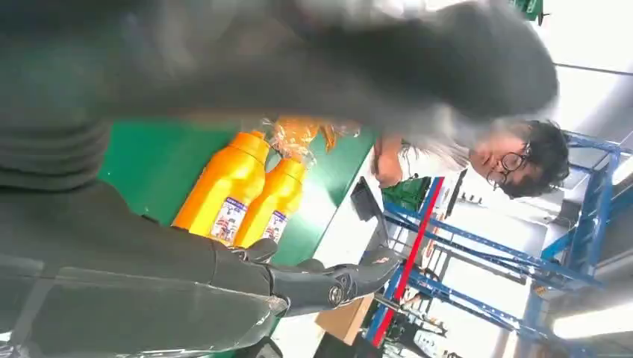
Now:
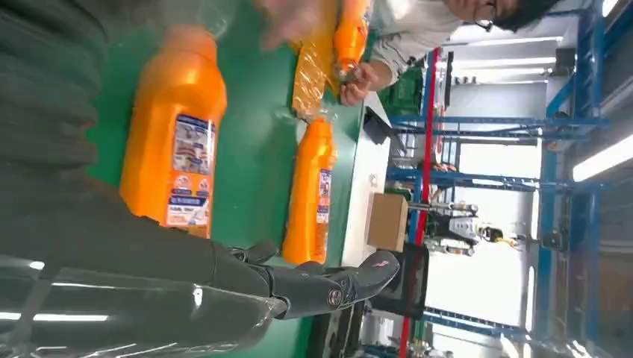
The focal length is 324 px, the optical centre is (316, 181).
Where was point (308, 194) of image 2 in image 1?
[249, 231]
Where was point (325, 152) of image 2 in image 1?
[288, 194]
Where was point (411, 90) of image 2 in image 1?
[416, 186]
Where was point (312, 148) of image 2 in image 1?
[275, 184]
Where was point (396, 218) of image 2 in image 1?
[356, 305]
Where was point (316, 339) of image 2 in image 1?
out of view
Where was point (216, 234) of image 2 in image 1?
hidden
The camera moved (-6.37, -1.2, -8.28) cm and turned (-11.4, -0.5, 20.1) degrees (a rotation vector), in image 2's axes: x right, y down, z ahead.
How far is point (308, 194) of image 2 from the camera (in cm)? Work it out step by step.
Match in image 1: (249, 231)
Lens distortion: small
Corrected for the turn = (249, 231) rotated by (11.4, 0.5, -20.1) degrees = (263, 186)
Parallax in x = 263 − 308 = -45 px
Pixels from centre = 263 − 316 = -53 px
Depth = (focal length × move right − pixels from centre × move ahead) ÷ parallax = (324 × (-6.37) − (-53) × (-8.28)) ÷ (-45) = (-2063.88 − 438.84) ÷ (-45) = -2502.72 ÷ (-45) = 55.6 cm
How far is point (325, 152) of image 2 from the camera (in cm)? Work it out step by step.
Match in image 1: (288, 194)
Lens distortion: small
Corrected for the turn = (288, 194) rotated by (11.4, 0.5, -20.1) degrees = (285, 139)
Parallax in x = 285 − 325 = -40 px
Pixels from centre = 285 − 316 = -31 px
Depth = (focal length × move right − pixels from centre × move ahead) ÷ parallax = (324 × (-6.37) − (-31) × (-8.28)) ÷ (-40) = (-2063.88 − 256.68) ÷ (-40) = -2320.56 ÷ (-40) = 58.0 cm
